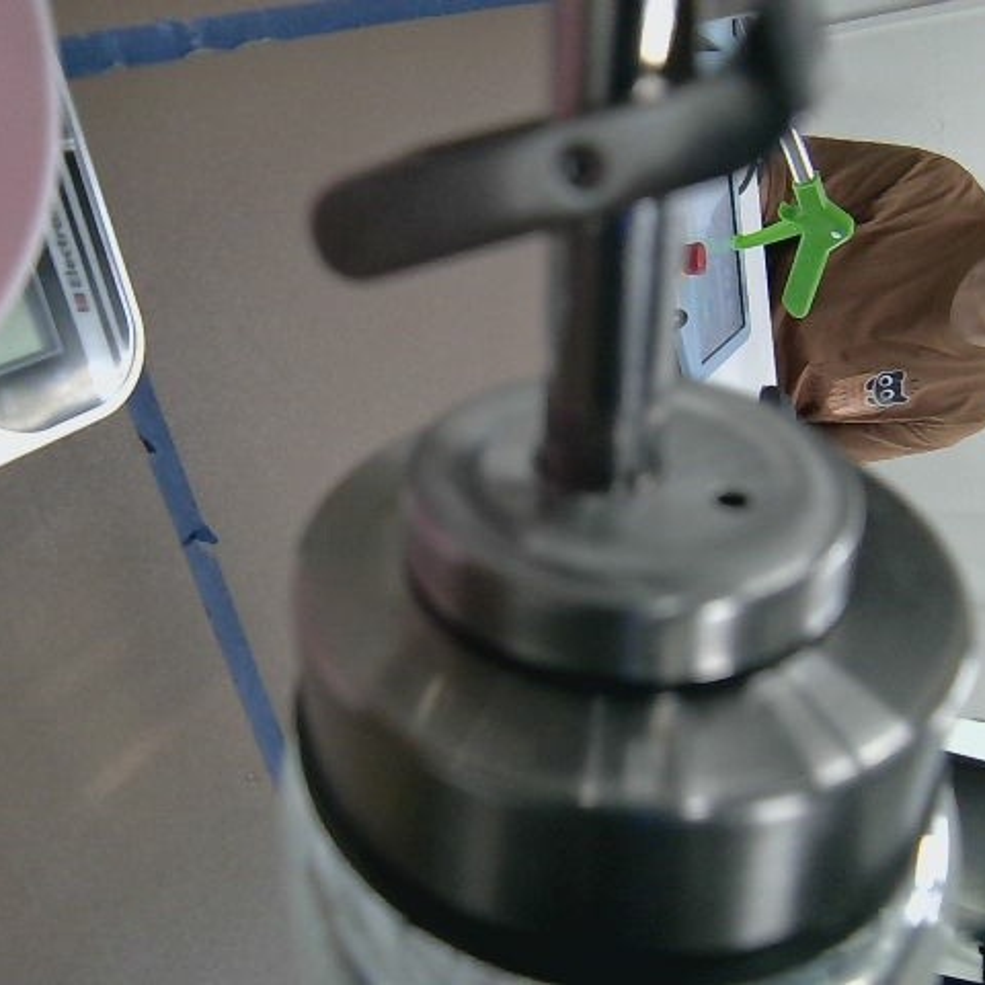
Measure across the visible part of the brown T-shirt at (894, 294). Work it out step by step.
True span ≈ 45.5 cm
Opposite edges: (892, 147), (898, 454)
Span in the image = √((898 - 892)² + (454 - 147)²) = 307 px
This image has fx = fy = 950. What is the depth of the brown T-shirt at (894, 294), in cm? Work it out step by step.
Distance from the camera = focal length × true span / span in the image = 950 × 45.5 / 307 = 140.8 cm
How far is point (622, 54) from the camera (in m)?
0.105
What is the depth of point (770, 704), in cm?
12.0
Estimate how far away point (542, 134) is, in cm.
10.7
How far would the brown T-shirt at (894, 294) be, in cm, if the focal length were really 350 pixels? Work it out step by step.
Distance from the camera = focal length × true span / span in the image = 350 × 45.5 / 307 = 51.9 cm
